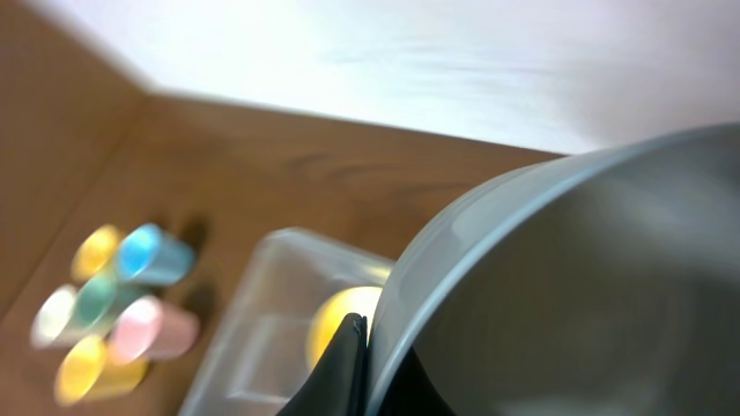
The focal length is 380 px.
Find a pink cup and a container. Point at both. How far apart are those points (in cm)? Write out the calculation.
Pink cup: pixel (155, 331), depth ≈ 49.6 cm
Container: pixel (304, 267), depth ≈ 42.4 cm
Offset in the image plane ≈ 23.2 cm
Depth offset = 49.6 − 42.4 = 7.2 cm
Distance = √(offset in the image plane² + depth offset²) = √(23.2² + 7.2²) = 24.3 cm
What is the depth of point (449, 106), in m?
0.451
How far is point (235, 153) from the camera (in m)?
0.691
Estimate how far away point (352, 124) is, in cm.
60.9
